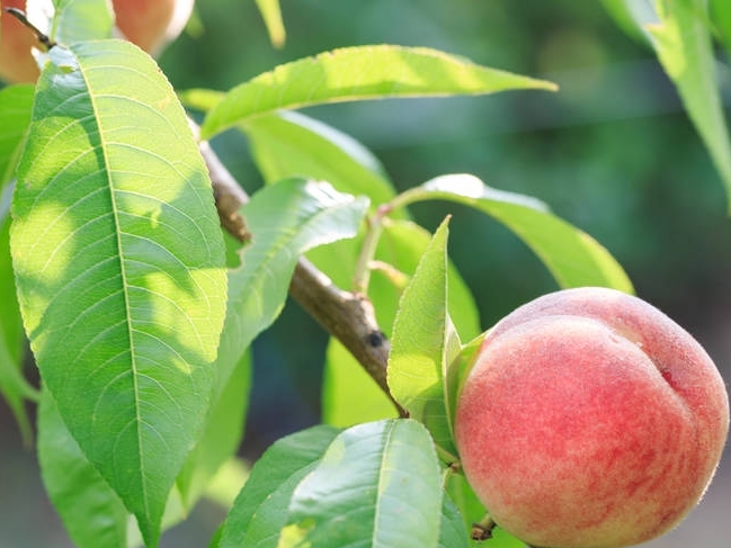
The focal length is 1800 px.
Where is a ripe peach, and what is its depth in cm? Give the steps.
Pixel: (590, 421)
Edge pixels: (456, 442), (725, 398)
Apparent size = √((725 - 456)² + (442 - 398)²) = 273 px
Real size ≈ 6.9 cm
Distance from the camera = focal length · real size / apparent size = 1800 · 6.9 / 273 = 45.5 cm
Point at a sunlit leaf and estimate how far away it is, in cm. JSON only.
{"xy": [117, 266], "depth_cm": 42.0}
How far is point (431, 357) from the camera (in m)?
0.45
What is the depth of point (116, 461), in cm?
40.7
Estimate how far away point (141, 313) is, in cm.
41.7
